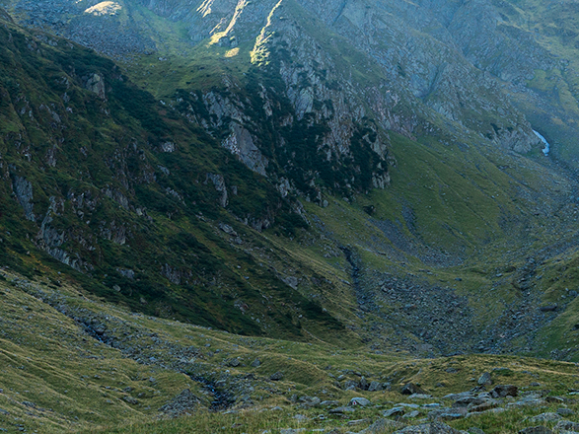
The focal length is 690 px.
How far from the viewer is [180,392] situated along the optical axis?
248 ft

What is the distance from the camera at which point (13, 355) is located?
71172 mm

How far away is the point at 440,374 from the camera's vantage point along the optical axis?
64.4 meters

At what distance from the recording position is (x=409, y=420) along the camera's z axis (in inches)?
1189

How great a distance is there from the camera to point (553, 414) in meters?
26.0

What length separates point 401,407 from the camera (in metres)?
35.9

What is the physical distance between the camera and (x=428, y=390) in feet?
191

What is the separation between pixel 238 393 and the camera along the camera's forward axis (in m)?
78.3

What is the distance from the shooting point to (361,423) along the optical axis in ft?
97.0

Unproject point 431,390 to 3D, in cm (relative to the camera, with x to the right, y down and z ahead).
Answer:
(1120, 1428, 5837)
